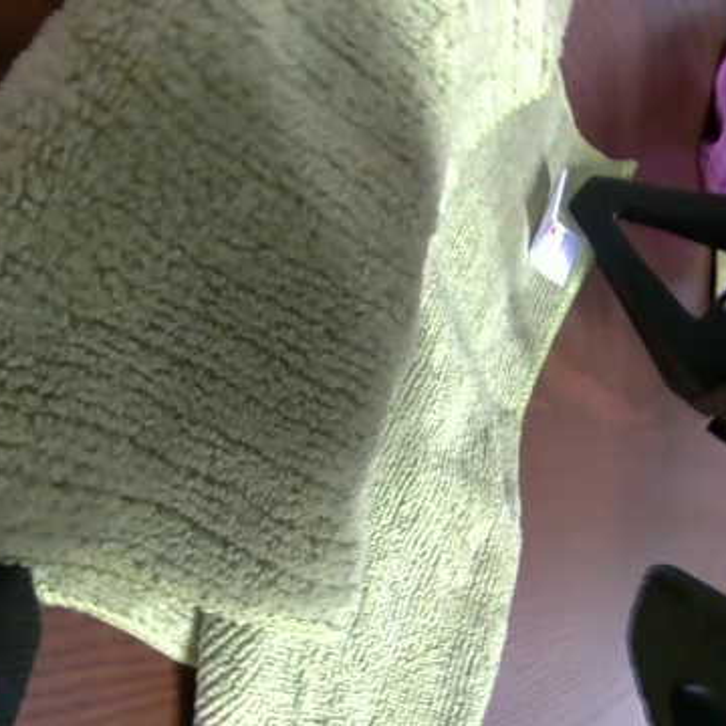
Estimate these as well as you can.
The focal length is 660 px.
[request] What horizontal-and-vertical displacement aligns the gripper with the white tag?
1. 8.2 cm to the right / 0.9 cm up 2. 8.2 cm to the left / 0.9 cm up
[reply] 1.
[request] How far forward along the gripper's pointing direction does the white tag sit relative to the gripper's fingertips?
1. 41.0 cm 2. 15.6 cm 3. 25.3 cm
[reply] 2.
